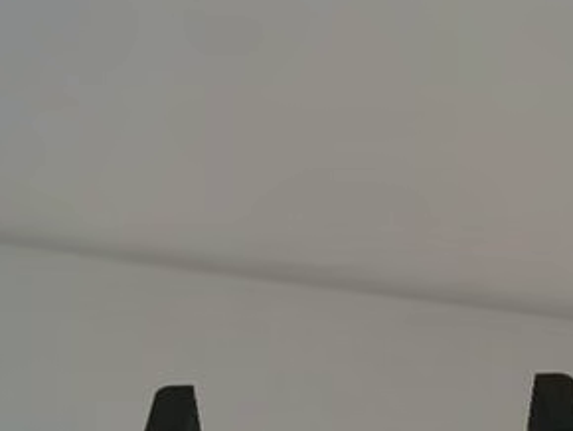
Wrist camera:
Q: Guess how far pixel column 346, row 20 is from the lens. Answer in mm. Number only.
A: 410
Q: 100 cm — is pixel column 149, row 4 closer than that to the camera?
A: Yes
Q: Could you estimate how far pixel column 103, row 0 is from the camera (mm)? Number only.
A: 462
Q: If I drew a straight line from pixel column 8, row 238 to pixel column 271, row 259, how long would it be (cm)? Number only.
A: 20.6
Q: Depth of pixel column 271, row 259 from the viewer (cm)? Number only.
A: 49.1
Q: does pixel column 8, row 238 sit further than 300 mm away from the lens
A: Yes
